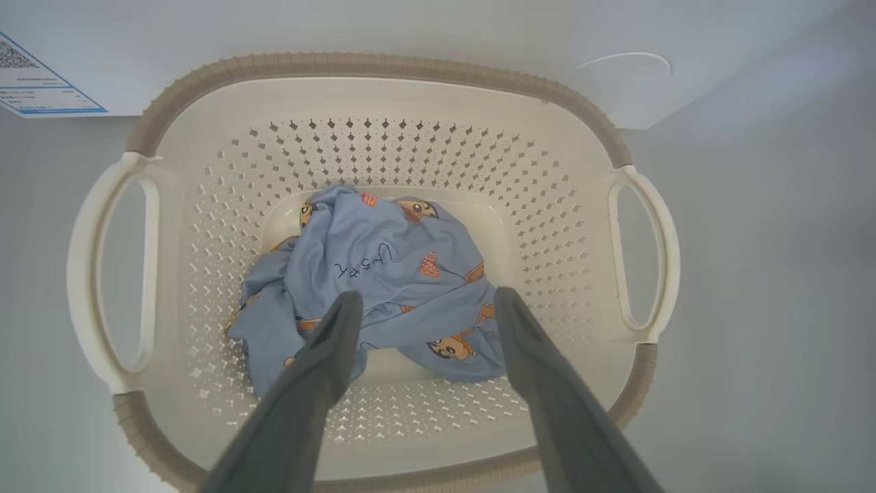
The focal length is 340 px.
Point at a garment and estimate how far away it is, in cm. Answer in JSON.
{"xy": [384, 248], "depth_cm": 27.6}
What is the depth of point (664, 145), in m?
0.408
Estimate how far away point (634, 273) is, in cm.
37.2
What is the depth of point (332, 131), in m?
0.236
